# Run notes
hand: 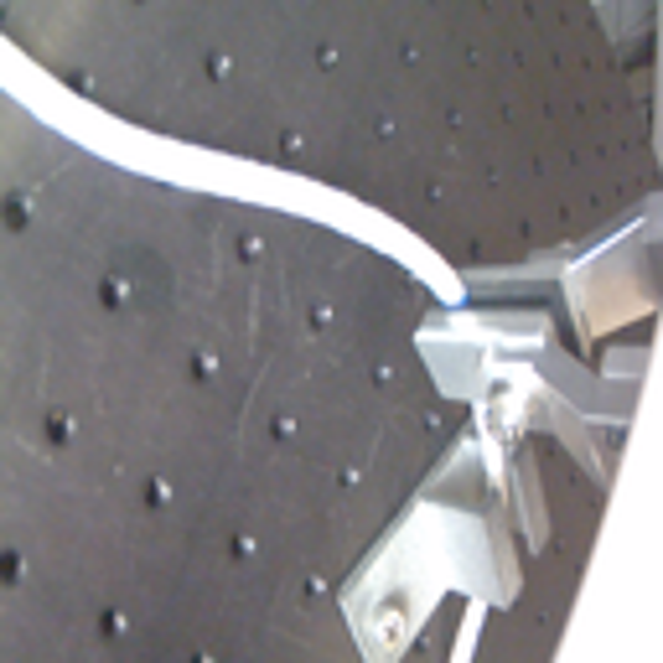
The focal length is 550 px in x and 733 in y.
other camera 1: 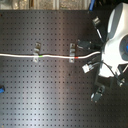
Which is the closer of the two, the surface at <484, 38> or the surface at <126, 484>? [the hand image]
The surface at <126, 484>.
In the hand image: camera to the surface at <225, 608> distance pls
12.7 cm.
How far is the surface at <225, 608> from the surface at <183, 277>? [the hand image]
6.1 cm.
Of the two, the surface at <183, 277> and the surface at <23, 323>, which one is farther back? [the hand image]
The surface at <183, 277>.
